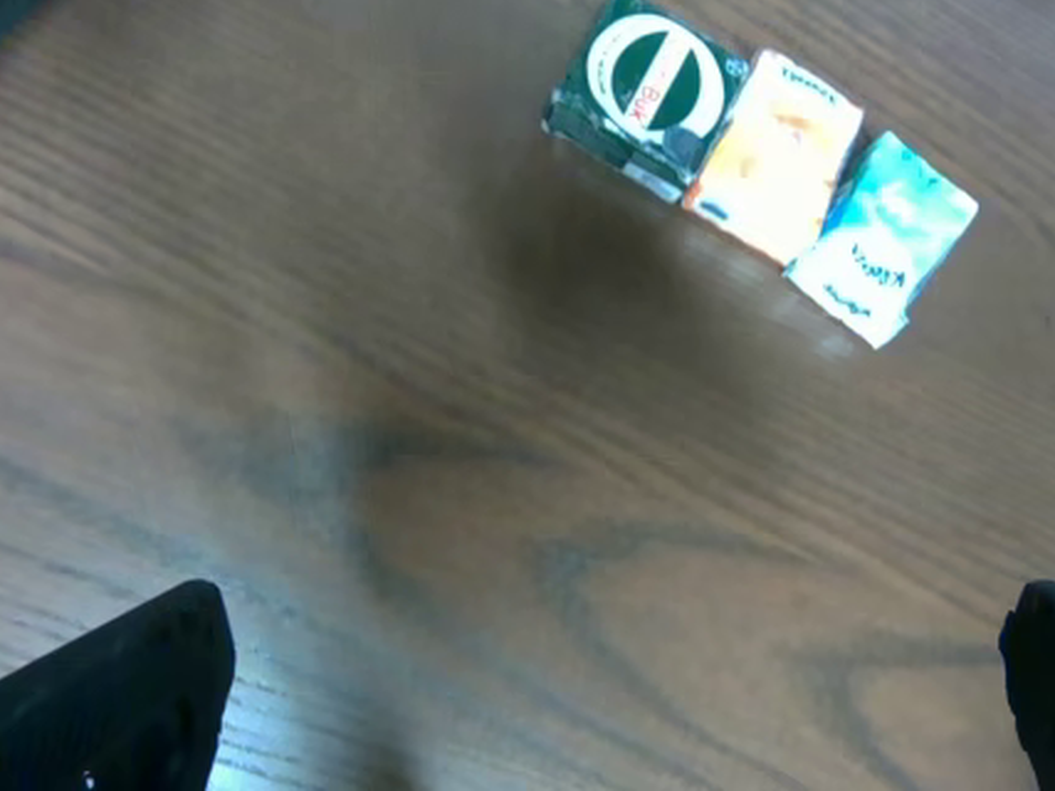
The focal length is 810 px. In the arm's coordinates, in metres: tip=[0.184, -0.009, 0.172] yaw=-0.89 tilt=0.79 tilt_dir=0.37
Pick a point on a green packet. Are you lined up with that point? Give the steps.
Green packet: at (641, 100)
Where the gripper would land if lowered vertically: (441, 598)
Gap right in the image: about 0.059 m
Gap up in the image: about 0.181 m
Image right, in the arm's axes = (cos(yaw), sin(yaw)) = (cos(-0.89), sin(-0.89)) = (0.629, -0.777)
Image up, in the arm's axes = (-sin(yaw), cos(yaw)) = (0.777, 0.629)
Move = gap right * image right + gap up * image up = 0.059 * (0.629, -0.777) + 0.181 * (0.777, 0.629) = (0.178, 0.068) m
Target = tip + move = (0.184, -0.009) + (0.178, 0.068) = (0.362, 0.059) m
Length of the move = sqrt(0.178^2 + 0.068^2) = 0.191 m
Lined up (within 0.02 m)? 0.191 >= 0.02, so no
